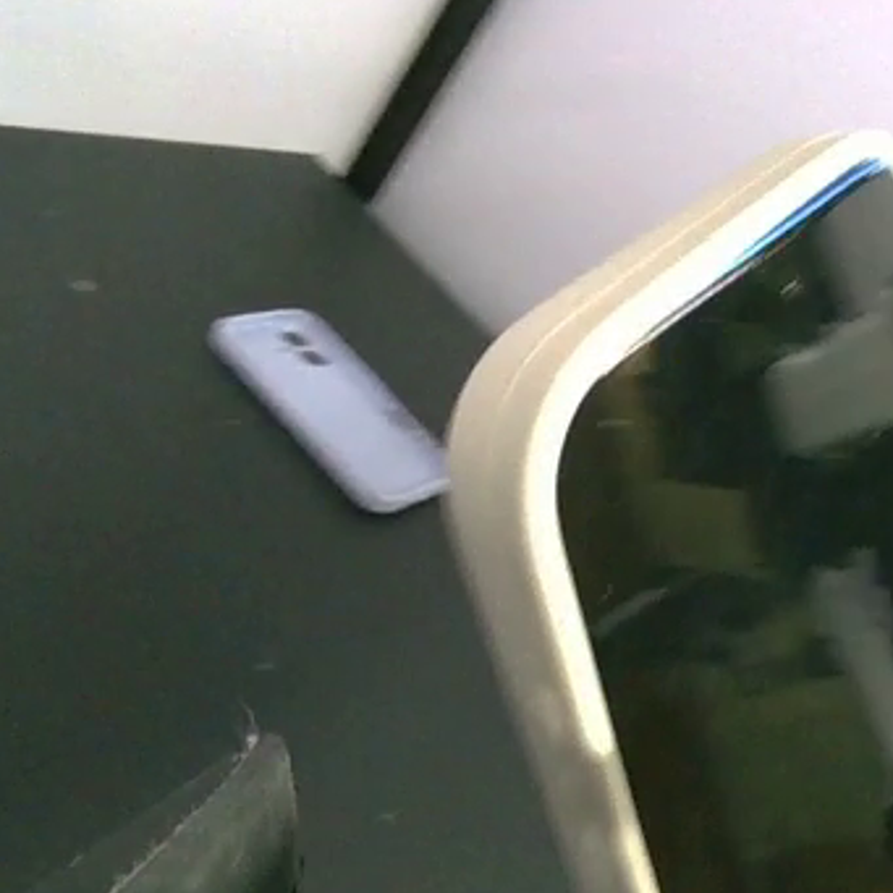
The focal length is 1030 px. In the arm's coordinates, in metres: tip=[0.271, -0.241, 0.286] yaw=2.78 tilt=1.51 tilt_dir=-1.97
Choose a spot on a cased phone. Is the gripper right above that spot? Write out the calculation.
Cased phone: pixel (729, 606)
Where the gripper would land: below the picture
Error right in the picture ≈ 0.008 m
Error up in the picture ≈ 0.026 m
Picture right, in the arm's axes = (cos(yaw), sin(yaw)) = (cos(2.78), sin(2.78)) = (-0.935, 0.354)
Picture up, in the arm's axes = (-sin(yaw), cos(yaw)) = (-0.354, -0.935)
Move = error right · picture right + error up · picture up = 0.008 · (-0.935, 0.354) + 0.026 · (-0.354, -0.935) = (-0.017, -0.021) m
Goal = tip + move = (0.271, -0.241) + (-0.017, -0.021) = (0.254, -0.262) m
Distance to move = √((-0.017)² + (-0.021)²) = 0.027 m
Lined up (within 0.02 m)? 0.027 ≥ 0.02, so no
